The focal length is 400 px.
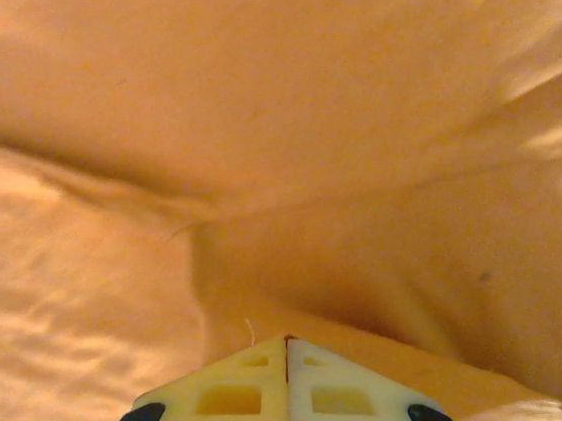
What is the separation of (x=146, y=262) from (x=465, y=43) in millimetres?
137

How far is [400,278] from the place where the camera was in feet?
0.430

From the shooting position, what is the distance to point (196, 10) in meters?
0.131

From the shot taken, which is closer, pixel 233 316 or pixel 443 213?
pixel 443 213

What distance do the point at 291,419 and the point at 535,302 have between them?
0.327 ft

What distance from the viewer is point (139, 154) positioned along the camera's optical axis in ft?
0.491

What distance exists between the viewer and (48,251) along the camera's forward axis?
0.176 meters

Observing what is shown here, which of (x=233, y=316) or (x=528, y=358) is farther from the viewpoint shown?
(x=233, y=316)

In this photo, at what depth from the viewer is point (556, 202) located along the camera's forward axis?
0.115 metres

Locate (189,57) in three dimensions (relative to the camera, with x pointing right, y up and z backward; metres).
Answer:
(-0.031, 0.052, -0.135)

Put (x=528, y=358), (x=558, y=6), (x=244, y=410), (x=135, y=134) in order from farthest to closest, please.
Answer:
1. (x=135, y=134)
2. (x=528, y=358)
3. (x=558, y=6)
4. (x=244, y=410)

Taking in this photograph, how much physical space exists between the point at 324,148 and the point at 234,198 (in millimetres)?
37

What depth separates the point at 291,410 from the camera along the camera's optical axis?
0.062 m

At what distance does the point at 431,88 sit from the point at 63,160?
0.462 feet

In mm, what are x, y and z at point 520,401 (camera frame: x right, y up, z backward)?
(79, -63, -128)

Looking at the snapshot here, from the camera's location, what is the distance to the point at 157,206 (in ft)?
0.498

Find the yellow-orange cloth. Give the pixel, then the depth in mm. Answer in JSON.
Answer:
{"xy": [364, 128], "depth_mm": 125}

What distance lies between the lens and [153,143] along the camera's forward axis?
0.483 feet
